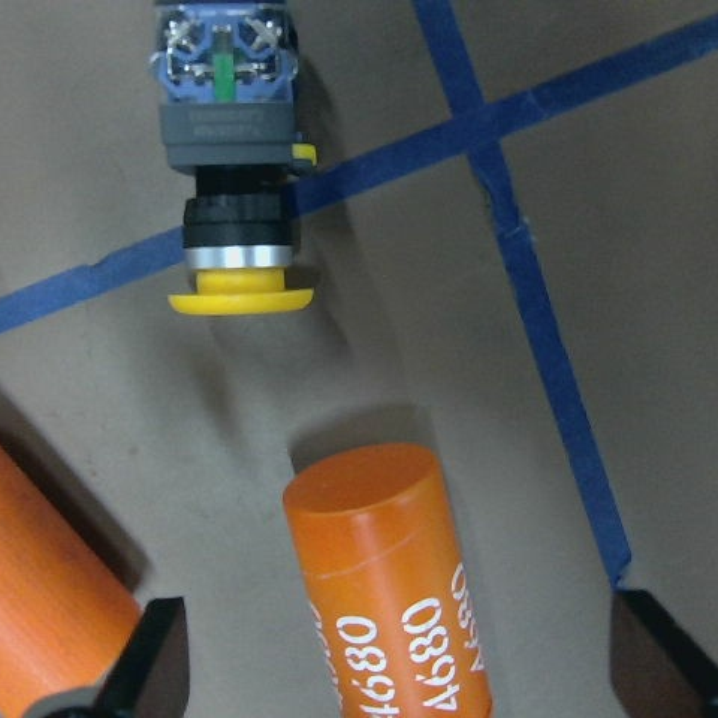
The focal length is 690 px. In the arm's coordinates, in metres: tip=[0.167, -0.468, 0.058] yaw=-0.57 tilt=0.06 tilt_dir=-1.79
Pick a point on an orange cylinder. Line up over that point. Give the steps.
Orange cylinder: at (370, 515)
Spot straight below the gripper: (385, 564)
Offset right in the picture ≈ -0.004 m
Offset up in the picture ≈ 0.013 m
Picture right, in the arm's axes = (cos(yaw), sin(yaw)) = (cos(-0.57), sin(-0.57)) = (0.842, -0.540)
Picture up, in the arm's axes = (-sin(yaw), cos(yaw)) = (0.540, 0.842)
Move = offset right · picture right + offset up · picture up = -0.004 · (0.842, -0.540) + 0.013 · (0.540, 0.842) = (0.004, 0.013) m
New position = tip + move = (0.167, -0.468) + (0.004, 0.013) = (0.171, -0.455) m
Length of the move = √(0.004² + 0.013²) = 0.014 m
Lined up before the move (within 0.02 m)? 0.014 < 0.02, so yes
